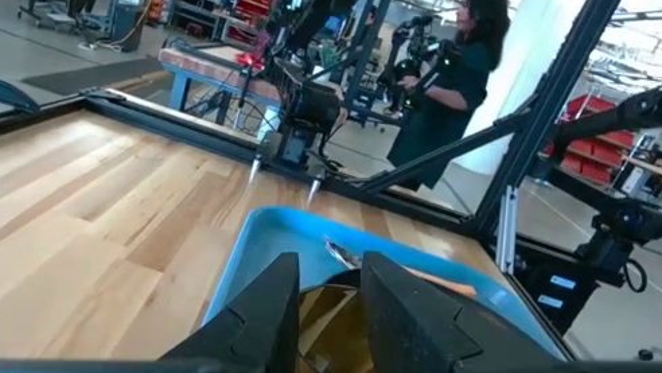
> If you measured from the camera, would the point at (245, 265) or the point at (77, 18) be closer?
The point at (245, 265) is nearer.
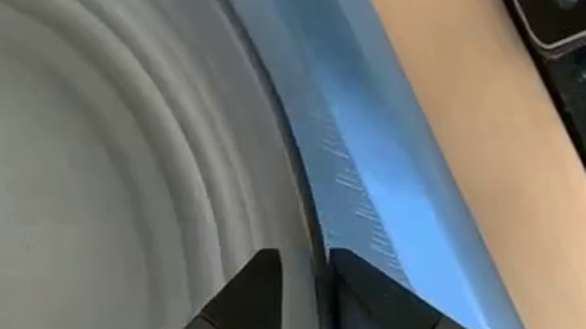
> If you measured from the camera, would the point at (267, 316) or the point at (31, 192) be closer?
The point at (267, 316) is nearer.
